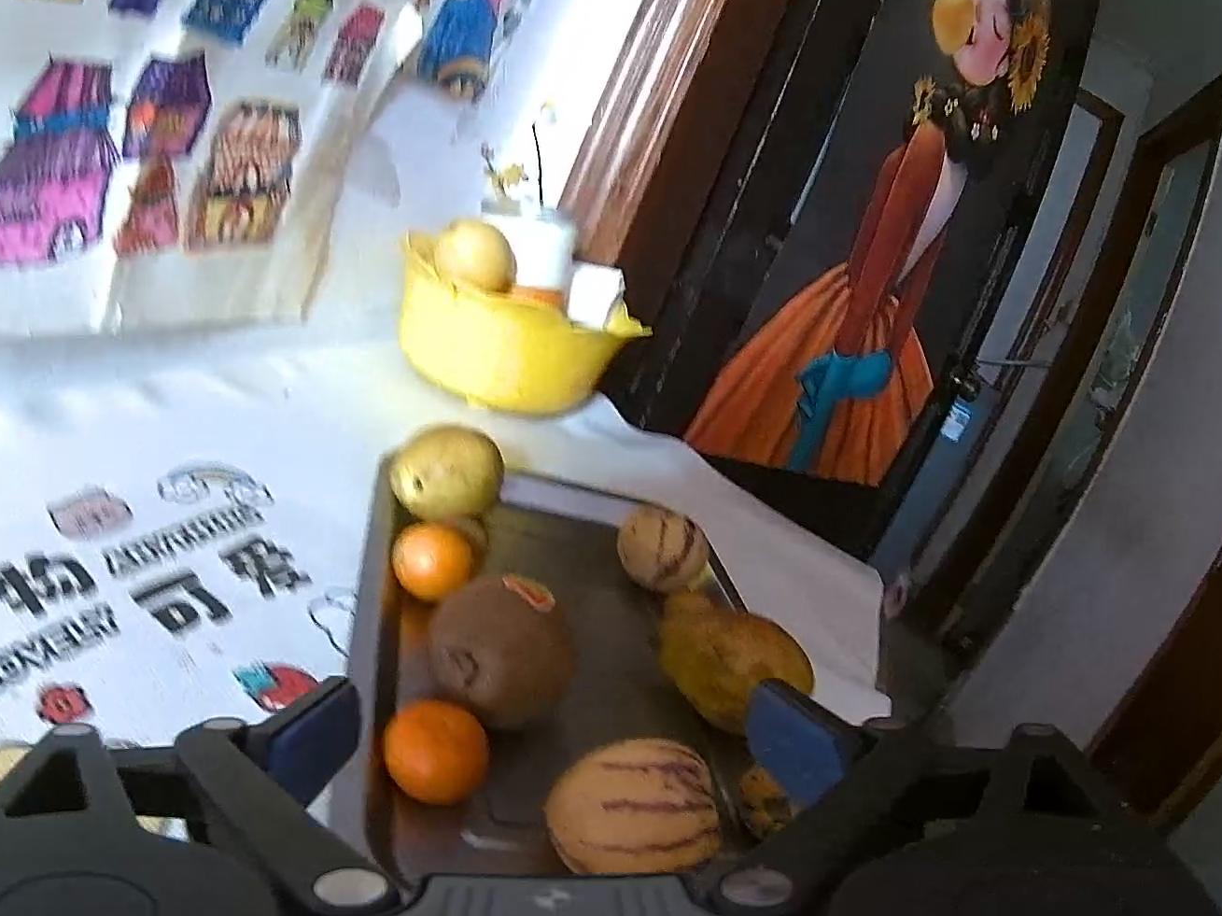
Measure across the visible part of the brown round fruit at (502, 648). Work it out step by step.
Real size ≈ 5.4 cm
Edges: (436, 607), (565, 688)
Apparent size = sqrt((565 - 436)^2 + (688 - 607)^2) = 152 px
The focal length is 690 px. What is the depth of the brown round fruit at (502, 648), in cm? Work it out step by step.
Depth = focal length * real size / apparent size = 690 * 5.4 / 152 = 24.5 cm
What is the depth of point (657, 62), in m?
0.533
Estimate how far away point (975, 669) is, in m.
1.473
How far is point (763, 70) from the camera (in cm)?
67.9
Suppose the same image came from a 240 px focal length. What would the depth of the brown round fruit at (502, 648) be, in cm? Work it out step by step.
Depth = focal length * real size / apparent size = 240 * 5.4 / 152 = 8.5 cm
